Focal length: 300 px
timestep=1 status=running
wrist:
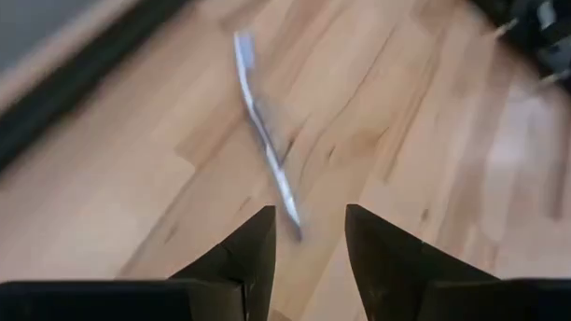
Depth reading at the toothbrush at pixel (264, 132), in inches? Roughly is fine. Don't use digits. Ten inches.
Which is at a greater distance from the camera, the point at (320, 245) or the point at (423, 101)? The point at (423, 101).
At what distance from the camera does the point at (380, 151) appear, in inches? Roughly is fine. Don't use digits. Twelve inches.
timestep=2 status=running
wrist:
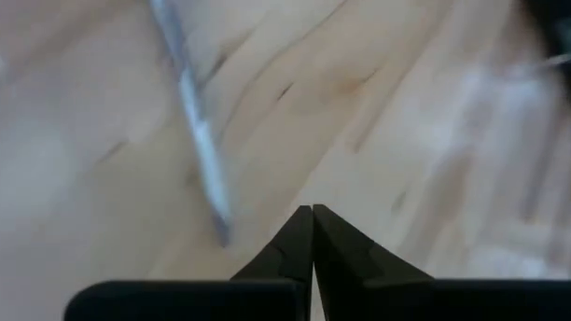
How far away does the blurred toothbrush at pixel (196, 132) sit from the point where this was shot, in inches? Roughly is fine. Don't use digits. Six inches.
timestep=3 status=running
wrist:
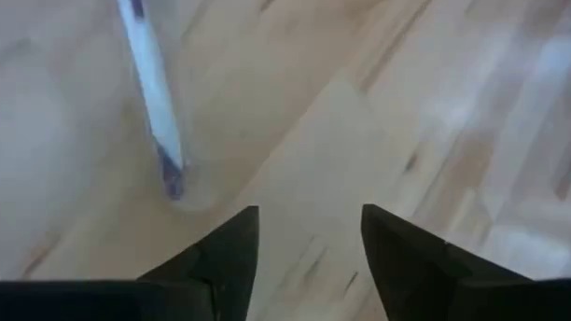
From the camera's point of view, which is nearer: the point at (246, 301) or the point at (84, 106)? The point at (246, 301).
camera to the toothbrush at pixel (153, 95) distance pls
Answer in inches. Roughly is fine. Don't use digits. Five inches.
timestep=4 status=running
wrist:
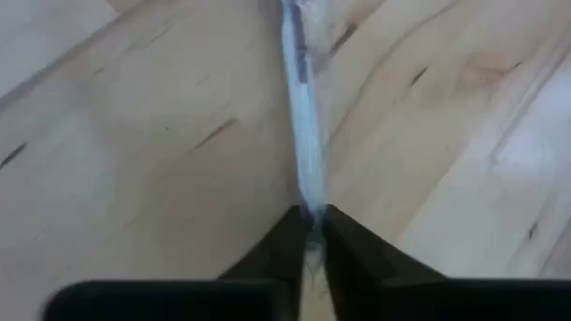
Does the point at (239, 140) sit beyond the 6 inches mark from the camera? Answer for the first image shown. Yep.
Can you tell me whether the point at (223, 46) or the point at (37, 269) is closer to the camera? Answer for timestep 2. The point at (37, 269).
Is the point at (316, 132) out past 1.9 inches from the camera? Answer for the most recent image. Yep.
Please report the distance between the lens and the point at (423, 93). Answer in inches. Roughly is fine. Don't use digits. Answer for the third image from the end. Nine inches.
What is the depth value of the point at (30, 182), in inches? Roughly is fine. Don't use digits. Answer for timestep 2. Five inches.
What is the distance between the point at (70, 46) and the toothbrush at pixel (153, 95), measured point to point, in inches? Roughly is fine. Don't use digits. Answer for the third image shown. One inch.
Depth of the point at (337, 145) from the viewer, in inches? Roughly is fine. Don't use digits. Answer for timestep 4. Five inches.
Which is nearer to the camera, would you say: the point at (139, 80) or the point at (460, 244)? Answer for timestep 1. The point at (139, 80).
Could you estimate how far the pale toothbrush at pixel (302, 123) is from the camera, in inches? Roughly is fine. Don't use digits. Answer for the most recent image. Four inches.
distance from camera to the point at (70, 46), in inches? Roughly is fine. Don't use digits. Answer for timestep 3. Four inches.
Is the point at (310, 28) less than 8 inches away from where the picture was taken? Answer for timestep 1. Nope.
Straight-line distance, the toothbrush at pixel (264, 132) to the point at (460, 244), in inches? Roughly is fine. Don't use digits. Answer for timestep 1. Nine inches.
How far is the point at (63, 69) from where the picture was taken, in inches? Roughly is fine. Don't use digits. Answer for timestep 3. Four inches.
